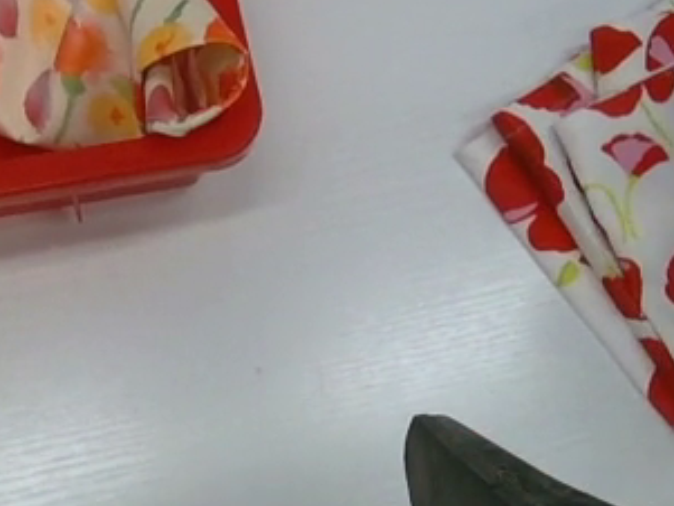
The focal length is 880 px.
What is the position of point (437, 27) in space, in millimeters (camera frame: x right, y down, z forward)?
(47, -109, 451)

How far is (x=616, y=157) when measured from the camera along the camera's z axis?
427 mm

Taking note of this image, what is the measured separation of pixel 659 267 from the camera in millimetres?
425

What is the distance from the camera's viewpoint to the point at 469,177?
433mm

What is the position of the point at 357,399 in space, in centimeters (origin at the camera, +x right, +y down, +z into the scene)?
(0.8, 6.5, 39.1)

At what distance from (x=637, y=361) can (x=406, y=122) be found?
15.4cm

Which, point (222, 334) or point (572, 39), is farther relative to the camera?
point (572, 39)

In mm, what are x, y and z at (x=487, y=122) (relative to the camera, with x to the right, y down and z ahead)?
(70, -62, 443)

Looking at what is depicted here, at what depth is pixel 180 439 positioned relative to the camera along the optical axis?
36.8cm

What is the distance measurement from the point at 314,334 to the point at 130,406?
88mm

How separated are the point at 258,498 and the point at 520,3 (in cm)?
27.5

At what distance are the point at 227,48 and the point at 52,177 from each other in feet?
0.256

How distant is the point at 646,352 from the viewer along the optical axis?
42.5 centimetres

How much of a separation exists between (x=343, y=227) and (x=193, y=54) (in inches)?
4.72

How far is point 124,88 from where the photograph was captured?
364 mm

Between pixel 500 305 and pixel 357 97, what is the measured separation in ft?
0.390

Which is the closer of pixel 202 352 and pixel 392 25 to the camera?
pixel 202 352

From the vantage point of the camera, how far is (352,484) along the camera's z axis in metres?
0.380

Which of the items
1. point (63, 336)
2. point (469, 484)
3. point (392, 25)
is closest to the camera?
point (469, 484)

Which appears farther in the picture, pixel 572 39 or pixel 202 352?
pixel 572 39

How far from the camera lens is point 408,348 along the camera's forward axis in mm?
403

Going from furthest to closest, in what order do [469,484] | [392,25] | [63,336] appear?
[392,25] → [63,336] → [469,484]

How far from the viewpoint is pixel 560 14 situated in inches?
18.39
